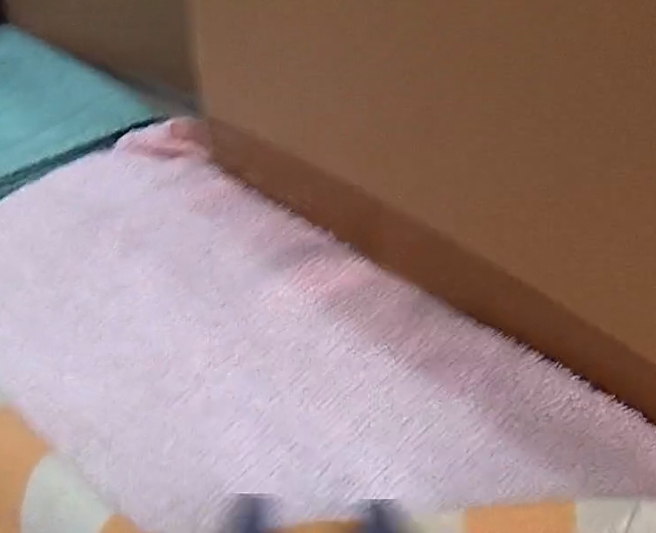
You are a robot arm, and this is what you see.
The photo places the spot at (434, 506) at a depth of 14.8 centimeters.
The spot at (646, 203) is at a depth of 16.3 centimeters.
The photo places the spot at (213, 427) at a depth of 16.6 centimeters.
Between the spot at (186, 510) and the spot at (629, 235), the one that lies farther from the camera is the spot at (629, 235).
In this image, the depth of the spot at (27, 103) is roughly 33.9 centimeters.
Along the camera's viewing axis, the spot at (435, 489) is 15.2 centimeters out.
The estimated distance from the spot at (434, 506) to the spot at (186, 510) is 5.9 centimeters.
